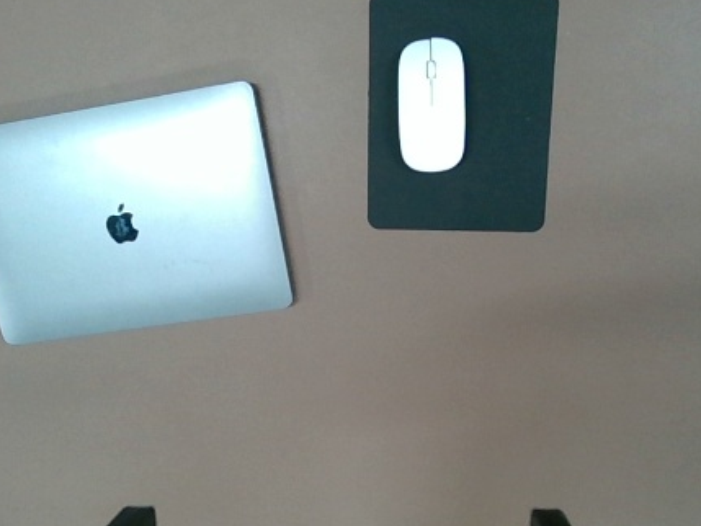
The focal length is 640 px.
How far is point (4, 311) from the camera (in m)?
0.637
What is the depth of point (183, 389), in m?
0.650
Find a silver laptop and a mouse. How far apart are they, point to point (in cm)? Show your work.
Silver laptop: at (125, 214), depth ≈ 60.3 cm
Mouse: at (430, 62), depth ≈ 54.3 cm
Gap in the image plane ≈ 31.2 cm
Depth gap = 60.3 − 54.3 = 6.0 cm
Total distance = √(gap in the image plane² + depth gap²) = √(31.2² + 6.0²) = 31.8 cm
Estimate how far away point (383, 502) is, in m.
0.667
